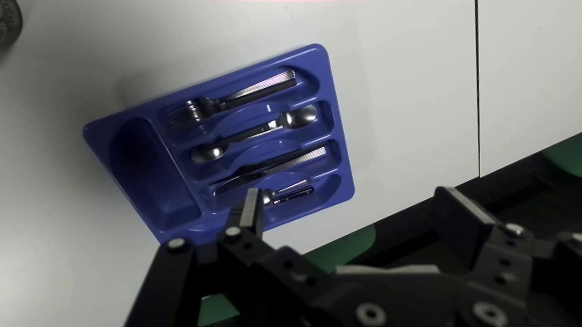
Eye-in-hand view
The depth of the blue cutlery tray near (157,181) is 0.50 m.
The surface at (511,185) is farther from the camera than the surface at (77,32) by 0.32 m.
When the surface at (136,235) and the surface at (90,123) are compared by camera distance, the farther is the surface at (136,235).
Between the surface at (408,23) and the surface at (392,152), the one more in the foreground is the surface at (408,23).
The z-distance from the camera to the surface at (110,93) is 0.43 m.
Measured in 3D, the distance from the blue cutlery tray near (157,181) to the surface at (392,152) is 0.42 m.
